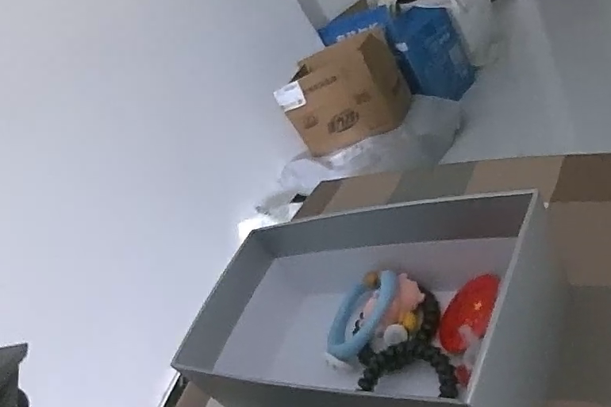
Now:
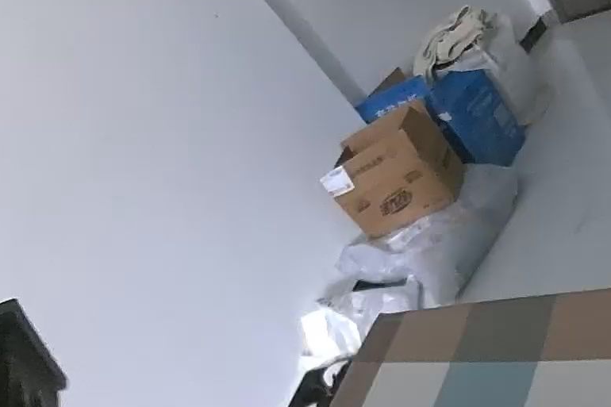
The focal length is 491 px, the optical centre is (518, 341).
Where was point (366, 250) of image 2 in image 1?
[308, 165]
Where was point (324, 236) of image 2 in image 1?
[269, 150]
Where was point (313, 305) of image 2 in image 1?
[251, 212]
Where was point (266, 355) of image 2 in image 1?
[200, 258]
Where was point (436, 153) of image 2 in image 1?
[387, 80]
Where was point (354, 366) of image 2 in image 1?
[293, 221]
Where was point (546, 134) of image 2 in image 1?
[496, 78]
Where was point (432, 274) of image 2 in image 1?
hidden
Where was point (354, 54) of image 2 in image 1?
out of view
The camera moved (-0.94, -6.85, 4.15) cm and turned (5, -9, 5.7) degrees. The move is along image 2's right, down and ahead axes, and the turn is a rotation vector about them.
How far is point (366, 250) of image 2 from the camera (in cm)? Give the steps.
Match in image 1: (308, 165)
Lens distortion: too large to triangulate
Estimated depth ≈ 112.5 cm
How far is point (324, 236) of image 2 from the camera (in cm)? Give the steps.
Match in image 1: (269, 150)
Lens distortion: too large to triangulate
Estimated depth ≈ 111.8 cm
